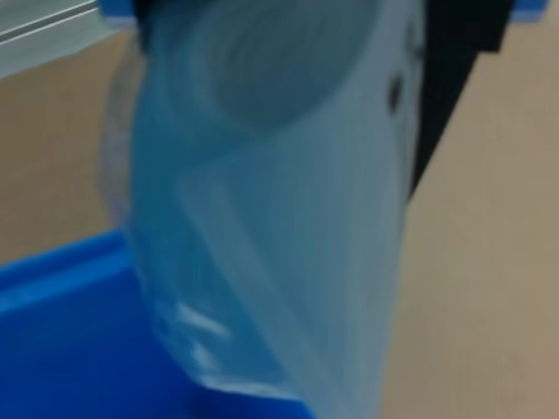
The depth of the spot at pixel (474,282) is 406 millimeters.
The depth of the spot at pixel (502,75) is 510 millimeters.
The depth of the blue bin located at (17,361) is 255 millimeters.
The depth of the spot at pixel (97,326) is 266 millimeters.
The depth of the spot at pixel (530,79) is 509 millimeters.
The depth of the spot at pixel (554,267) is 416 millimeters.
